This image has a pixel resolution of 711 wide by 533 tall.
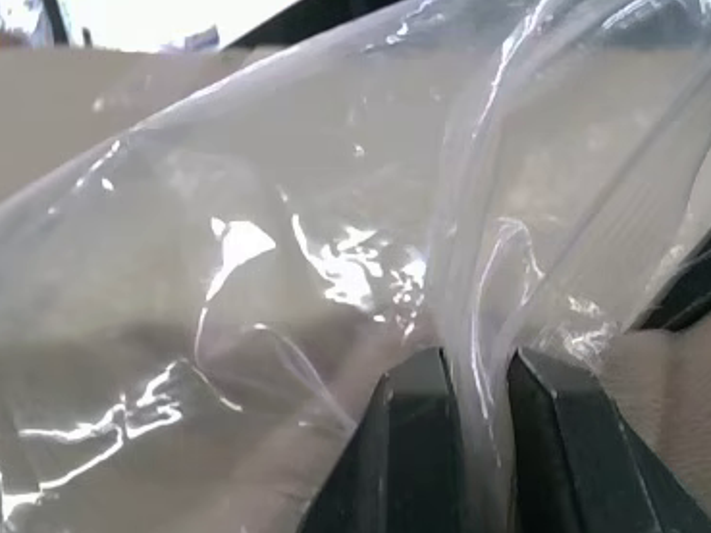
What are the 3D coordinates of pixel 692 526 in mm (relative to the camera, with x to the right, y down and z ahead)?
(29, 23, 62)

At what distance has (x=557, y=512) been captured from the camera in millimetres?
64

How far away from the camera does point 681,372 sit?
0.10 metres

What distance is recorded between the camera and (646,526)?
61 millimetres

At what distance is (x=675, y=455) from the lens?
0.09 metres

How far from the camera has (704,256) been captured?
0.12 meters

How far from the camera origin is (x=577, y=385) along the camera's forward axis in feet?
0.25

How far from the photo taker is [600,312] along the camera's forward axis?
12.0 cm

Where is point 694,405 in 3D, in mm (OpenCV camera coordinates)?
(43, 18, 93)

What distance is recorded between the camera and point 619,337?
11.4cm

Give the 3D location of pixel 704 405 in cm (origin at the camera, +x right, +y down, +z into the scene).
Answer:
(4.4, 1.8, 9.2)

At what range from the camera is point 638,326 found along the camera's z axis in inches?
4.67
